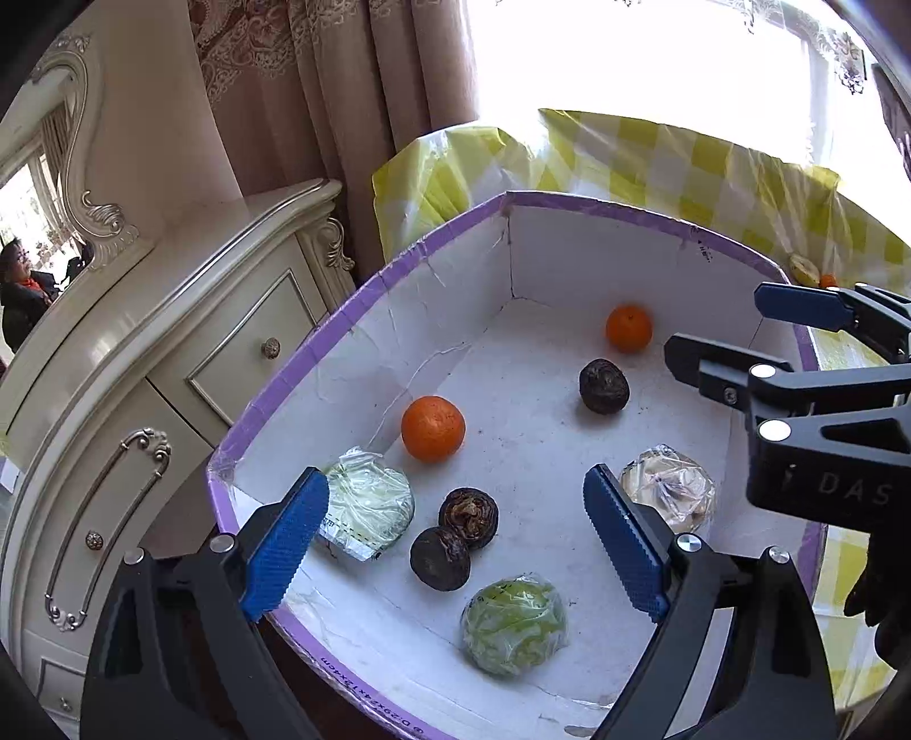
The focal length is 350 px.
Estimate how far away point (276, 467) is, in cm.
16.9
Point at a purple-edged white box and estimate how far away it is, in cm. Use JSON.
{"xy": [488, 317], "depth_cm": 32.5}
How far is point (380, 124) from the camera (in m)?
0.380
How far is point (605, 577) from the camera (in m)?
0.177
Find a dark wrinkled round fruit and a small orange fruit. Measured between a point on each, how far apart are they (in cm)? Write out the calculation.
Dark wrinkled round fruit: at (441, 561), depth: about 17.6 cm
Small orange fruit: at (431, 422), depth: about 22.7 cm
Gap across the image: about 7.3 cm
Depth gap = 22.7 - 17.6 = 5.1 cm
Total distance = sqrt(gap across the image^2 + depth gap^2) = sqrt(7.3^2 + 5.1^2) = 8.9 cm
